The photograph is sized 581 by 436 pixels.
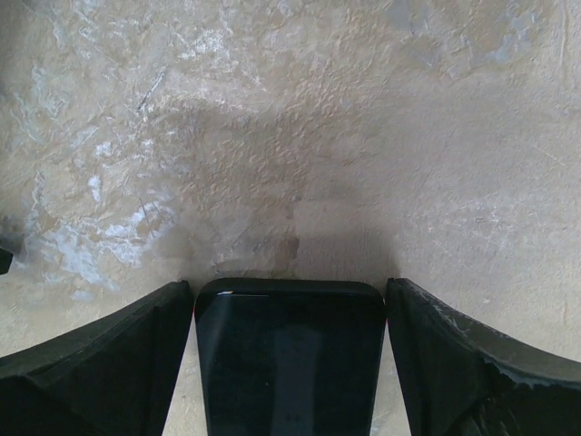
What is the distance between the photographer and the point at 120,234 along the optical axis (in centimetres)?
14.4

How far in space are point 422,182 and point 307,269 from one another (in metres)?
0.053

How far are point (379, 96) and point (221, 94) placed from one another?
0.051 meters

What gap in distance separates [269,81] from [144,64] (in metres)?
0.038

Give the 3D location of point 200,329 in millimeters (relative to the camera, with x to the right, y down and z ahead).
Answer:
(-34, 42, 148)

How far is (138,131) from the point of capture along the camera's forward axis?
13.0 centimetres

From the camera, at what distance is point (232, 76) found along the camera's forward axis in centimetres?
12.3

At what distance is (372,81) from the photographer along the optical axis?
0.122m

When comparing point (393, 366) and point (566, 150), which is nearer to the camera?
point (566, 150)

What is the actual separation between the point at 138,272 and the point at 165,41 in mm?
82

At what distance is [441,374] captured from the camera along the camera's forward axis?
89 millimetres

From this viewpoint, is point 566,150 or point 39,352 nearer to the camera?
point 39,352

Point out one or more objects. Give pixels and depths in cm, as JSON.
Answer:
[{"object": "phone", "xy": [288, 363], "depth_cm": 15.2}]

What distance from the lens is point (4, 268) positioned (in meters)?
0.141

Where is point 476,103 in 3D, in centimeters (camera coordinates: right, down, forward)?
(6.0, -3.7, 12.3)

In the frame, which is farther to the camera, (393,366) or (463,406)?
(393,366)

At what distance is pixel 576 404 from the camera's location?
4.5cm

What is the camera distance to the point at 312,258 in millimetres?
146
